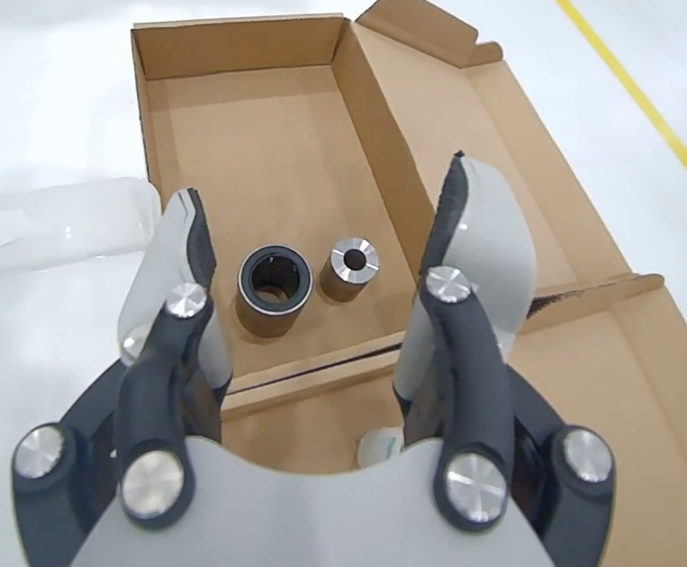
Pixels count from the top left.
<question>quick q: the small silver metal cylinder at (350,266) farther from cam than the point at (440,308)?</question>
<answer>yes</answer>
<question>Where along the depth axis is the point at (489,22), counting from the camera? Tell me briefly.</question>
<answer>Looks like 1504 mm.</answer>
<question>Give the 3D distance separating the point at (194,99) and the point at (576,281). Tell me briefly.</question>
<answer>approx 441 mm</answer>
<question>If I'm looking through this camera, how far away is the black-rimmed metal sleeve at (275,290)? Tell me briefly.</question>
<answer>Around 344 mm.</answer>
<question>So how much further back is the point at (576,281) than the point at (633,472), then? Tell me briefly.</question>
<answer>Depth difference is 99 mm.</answer>
